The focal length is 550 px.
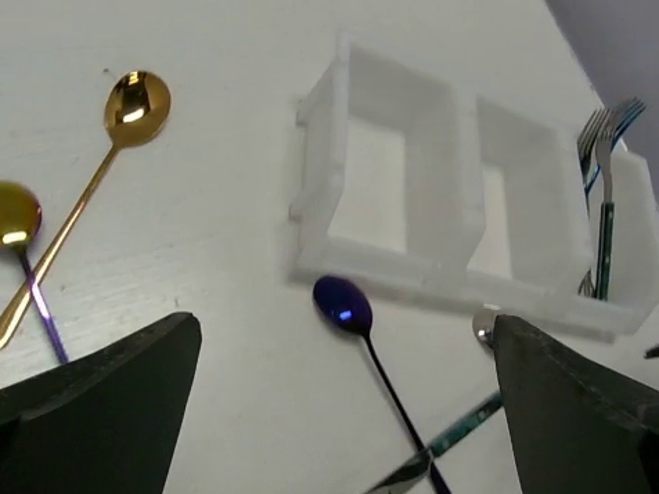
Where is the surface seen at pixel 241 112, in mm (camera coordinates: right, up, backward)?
(-70, 108, -446)

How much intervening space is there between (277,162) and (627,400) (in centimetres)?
38.3

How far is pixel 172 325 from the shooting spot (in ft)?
0.444

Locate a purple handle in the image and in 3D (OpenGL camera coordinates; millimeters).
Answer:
(11, 227), at (-186, 11, -329)

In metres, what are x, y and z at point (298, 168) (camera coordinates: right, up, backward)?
(-0.025, 0.064, -0.451)

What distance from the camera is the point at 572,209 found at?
468mm

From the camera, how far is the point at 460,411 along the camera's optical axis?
435mm

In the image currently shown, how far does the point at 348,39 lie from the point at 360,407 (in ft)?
0.909

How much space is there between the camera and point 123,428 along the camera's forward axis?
0.107 m

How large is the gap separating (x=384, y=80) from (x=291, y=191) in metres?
0.120

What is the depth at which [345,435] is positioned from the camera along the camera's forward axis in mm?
386

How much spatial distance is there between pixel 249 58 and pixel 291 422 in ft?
0.980

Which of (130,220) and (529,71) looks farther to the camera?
(529,71)

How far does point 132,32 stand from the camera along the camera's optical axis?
427 millimetres

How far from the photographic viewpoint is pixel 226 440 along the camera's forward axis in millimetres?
350

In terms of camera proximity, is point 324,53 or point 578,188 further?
point 324,53

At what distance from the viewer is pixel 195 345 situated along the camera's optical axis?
0.496 feet

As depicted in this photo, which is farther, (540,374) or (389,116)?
(389,116)
